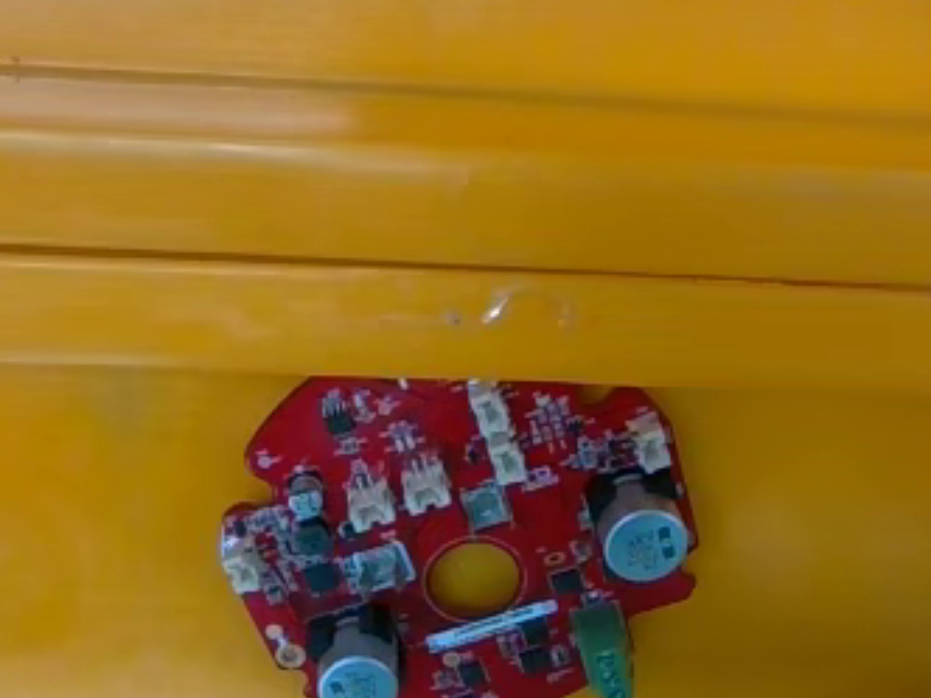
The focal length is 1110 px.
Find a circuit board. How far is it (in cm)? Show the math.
Position in the image: (360, 503)
Opposite edges: (222, 545), (682, 558)
Span in pixels = √((682 − 222)² + (558 − 545)²) = 460 px
Actual span ≈ 8.9 cm
Depth = focal length × actual span / span in pixels = 1110 × 8.9 / 460 = 21.5 cm
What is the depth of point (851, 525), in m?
0.23
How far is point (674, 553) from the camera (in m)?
0.21
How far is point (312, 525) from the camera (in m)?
0.21
